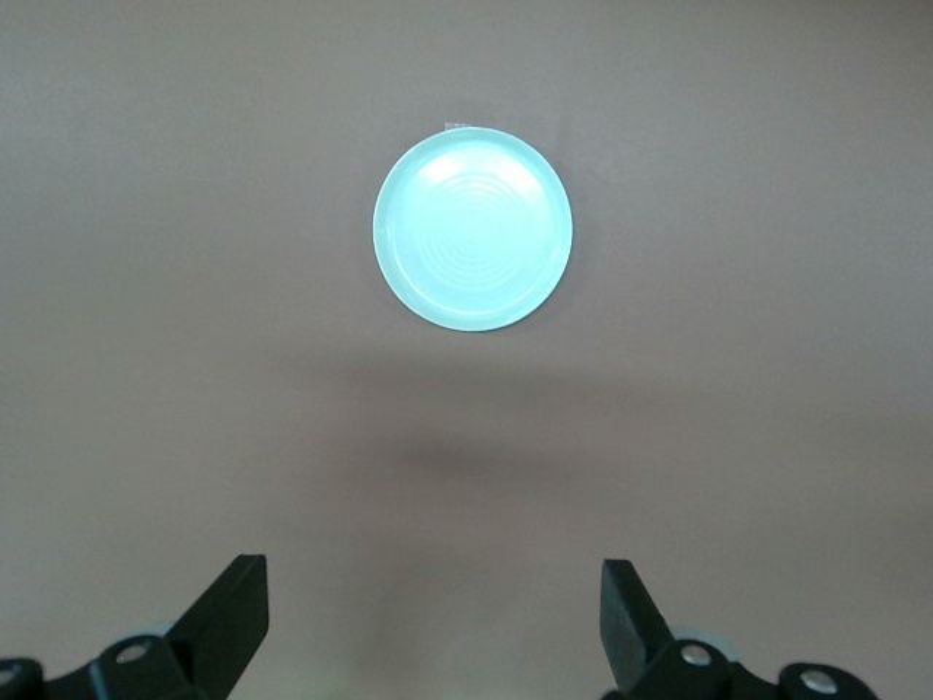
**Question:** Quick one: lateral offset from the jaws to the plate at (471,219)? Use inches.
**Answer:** Right by 0.4 inches.

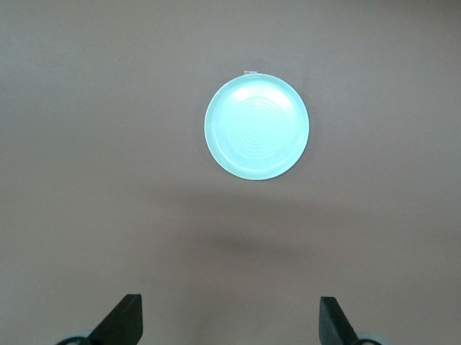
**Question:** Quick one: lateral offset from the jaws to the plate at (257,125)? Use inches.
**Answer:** Right by 0.9 inches.

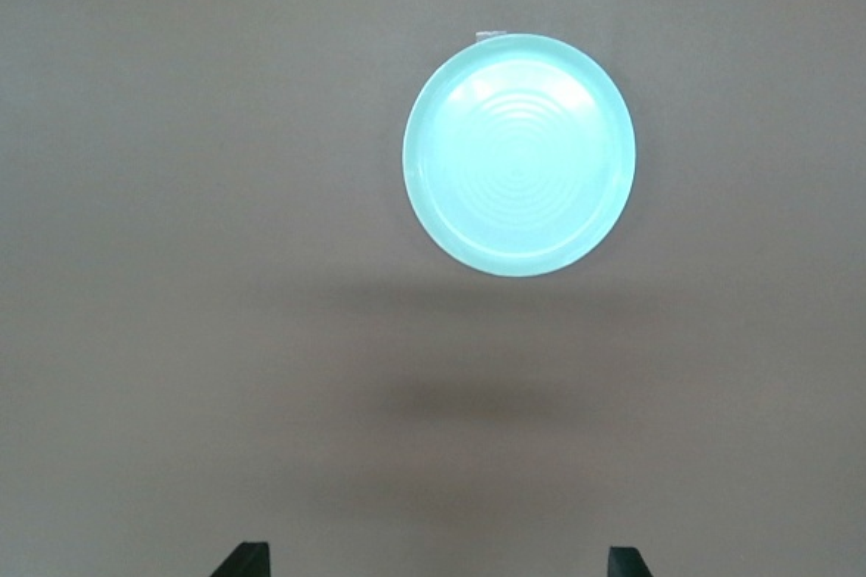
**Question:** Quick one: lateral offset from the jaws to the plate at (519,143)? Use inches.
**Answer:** Right by 1.8 inches.

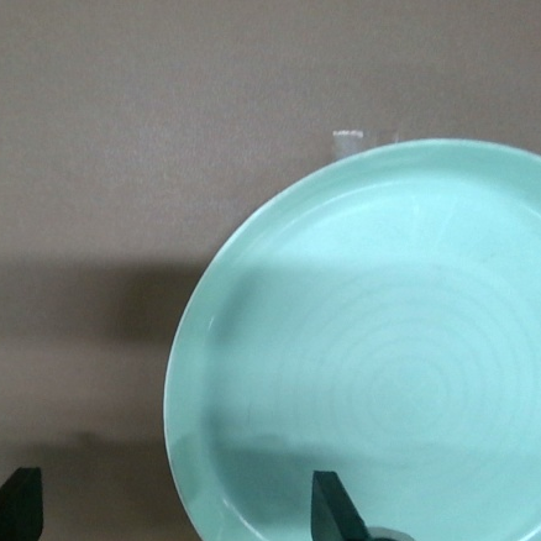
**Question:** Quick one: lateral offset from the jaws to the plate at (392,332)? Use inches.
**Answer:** Right by 3.1 inches.

